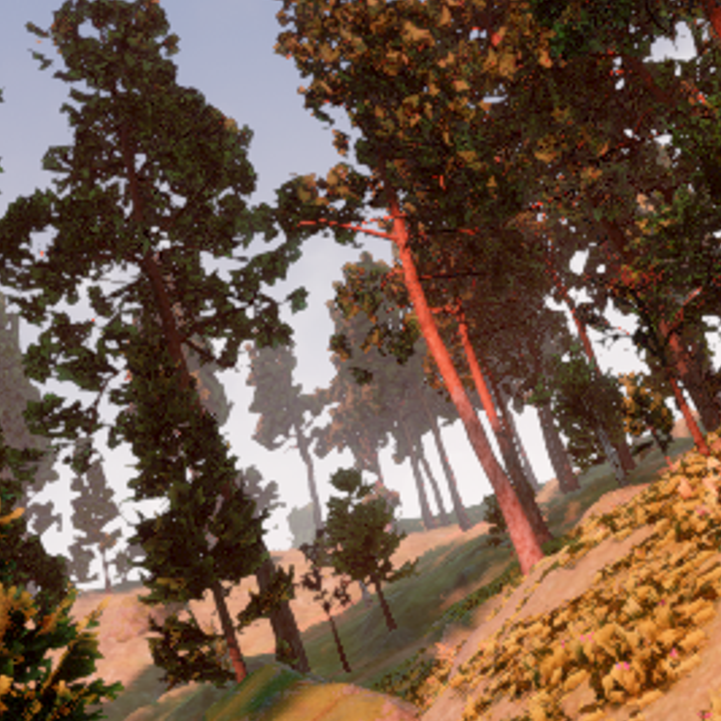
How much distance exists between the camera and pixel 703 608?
9.18m

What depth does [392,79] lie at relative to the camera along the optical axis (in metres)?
35.1

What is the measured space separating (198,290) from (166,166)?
5953 mm

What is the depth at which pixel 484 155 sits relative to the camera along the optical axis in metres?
37.2

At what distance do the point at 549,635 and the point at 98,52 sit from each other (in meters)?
37.9

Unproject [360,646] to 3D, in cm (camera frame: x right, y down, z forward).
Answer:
(65, 1563, 5144)

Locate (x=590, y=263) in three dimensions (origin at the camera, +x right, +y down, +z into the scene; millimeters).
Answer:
(18033, -7681, 64632)

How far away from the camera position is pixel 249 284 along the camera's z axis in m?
40.5

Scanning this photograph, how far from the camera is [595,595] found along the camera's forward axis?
13.7 meters

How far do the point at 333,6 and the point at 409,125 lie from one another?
8.14m

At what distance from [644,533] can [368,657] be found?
35342 millimetres

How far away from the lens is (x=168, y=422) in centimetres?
3388

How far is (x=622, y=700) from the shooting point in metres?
8.74

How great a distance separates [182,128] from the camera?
44371 millimetres

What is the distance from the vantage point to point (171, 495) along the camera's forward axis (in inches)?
1271

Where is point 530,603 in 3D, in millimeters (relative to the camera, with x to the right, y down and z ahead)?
(3291, 4436, 16329)

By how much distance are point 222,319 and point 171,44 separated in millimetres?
14906
